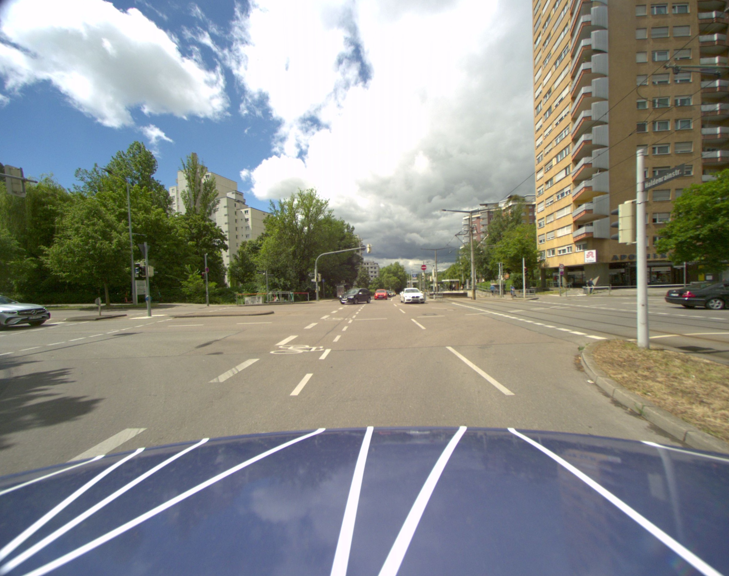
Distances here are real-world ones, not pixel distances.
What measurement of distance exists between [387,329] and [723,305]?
55.2 ft

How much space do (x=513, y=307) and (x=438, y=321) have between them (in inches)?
354

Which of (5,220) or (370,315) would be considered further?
(5,220)

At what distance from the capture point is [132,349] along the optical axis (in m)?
8.38

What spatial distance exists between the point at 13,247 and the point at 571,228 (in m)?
59.6

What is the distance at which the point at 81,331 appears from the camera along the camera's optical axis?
12.5 metres

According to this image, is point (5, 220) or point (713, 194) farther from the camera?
point (5, 220)

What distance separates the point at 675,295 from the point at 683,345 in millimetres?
10849

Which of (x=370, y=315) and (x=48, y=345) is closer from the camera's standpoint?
(x=48, y=345)

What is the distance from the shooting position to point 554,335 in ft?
27.3

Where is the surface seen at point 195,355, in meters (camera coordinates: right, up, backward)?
(-4.47, -1.80, -7.37)

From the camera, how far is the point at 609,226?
1283 inches

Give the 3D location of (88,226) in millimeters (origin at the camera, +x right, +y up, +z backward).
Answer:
(-20673, 4616, -21124)

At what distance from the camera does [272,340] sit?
909 cm

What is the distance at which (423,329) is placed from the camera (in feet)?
33.8

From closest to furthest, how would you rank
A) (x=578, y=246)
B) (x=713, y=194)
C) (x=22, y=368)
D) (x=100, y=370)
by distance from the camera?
(x=100, y=370) → (x=22, y=368) → (x=713, y=194) → (x=578, y=246)

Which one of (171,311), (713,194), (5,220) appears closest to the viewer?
(171,311)

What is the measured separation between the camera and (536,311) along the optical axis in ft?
50.3

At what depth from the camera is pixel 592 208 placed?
32.3 meters

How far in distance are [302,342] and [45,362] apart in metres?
6.48

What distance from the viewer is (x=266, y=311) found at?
1909 cm

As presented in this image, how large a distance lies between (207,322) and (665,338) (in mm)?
17562

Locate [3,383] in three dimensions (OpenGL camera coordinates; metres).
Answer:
(-7.17, -1.90, -5.62)
